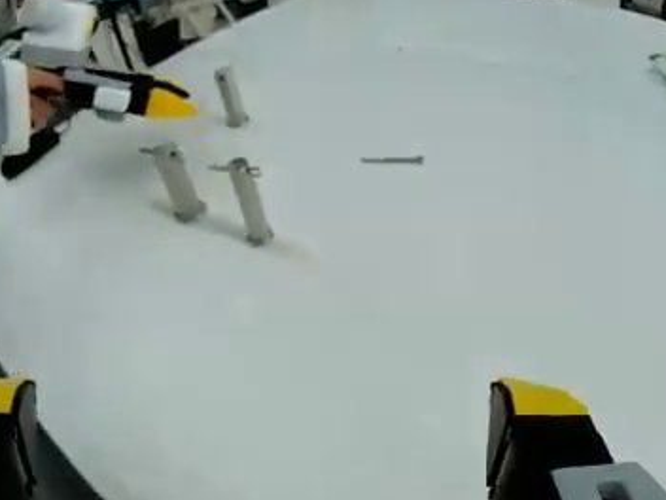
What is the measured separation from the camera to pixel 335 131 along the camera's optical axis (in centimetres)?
37.0

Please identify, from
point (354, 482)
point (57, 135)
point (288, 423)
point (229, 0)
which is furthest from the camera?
point (229, 0)

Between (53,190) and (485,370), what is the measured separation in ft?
1.51

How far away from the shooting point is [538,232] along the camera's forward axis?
0.810ft

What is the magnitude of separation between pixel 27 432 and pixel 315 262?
19.9 centimetres

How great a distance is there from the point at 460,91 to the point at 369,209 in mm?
218

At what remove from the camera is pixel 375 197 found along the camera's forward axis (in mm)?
293

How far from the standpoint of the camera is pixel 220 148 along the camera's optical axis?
379mm

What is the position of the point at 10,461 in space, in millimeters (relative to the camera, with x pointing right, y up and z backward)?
(-64, -48, -55)

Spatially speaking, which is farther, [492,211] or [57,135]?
[57,135]

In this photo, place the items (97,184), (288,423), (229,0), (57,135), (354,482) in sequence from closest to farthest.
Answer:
(354,482), (288,423), (97,184), (57,135), (229,0)

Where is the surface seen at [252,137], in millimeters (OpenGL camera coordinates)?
(-80, 114, -387)

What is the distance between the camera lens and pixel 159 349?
217 mm

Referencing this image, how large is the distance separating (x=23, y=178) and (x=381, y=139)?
0.46 metres

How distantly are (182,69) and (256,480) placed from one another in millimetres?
666

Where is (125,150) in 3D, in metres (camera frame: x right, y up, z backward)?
(-0.241, 0.116, -0.414)

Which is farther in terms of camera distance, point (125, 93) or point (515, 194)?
point (125, 93)

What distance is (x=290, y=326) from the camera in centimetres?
22.2

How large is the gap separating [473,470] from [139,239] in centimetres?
28.2

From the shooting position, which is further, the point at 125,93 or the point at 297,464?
the point at 125,93

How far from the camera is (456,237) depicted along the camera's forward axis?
254 millimetres

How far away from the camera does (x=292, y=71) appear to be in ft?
1.68

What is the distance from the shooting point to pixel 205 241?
0.28 m
